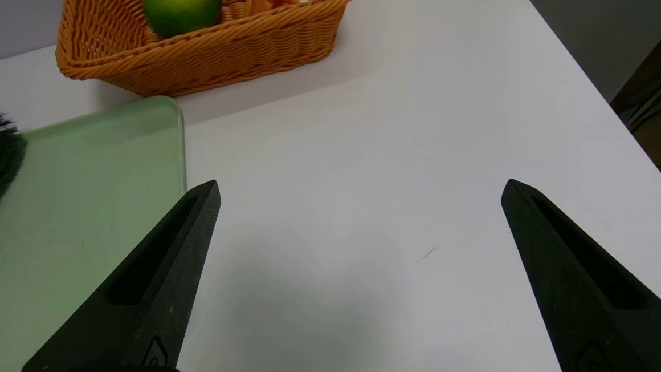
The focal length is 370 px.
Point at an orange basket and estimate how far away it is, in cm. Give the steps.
Position in the image: (260, 44)
Opposite edges: (56, 48), (331, 48)
Apparent size = 331 - 56 = 275 px
True size ≈ 26.7 cm
Distance from the camera = focal length × true size / apparent size = 370 × 26.7 / 275 = 35.9 cm
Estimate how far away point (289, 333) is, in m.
0.287
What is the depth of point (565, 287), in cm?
8.4
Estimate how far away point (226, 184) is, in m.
0.357
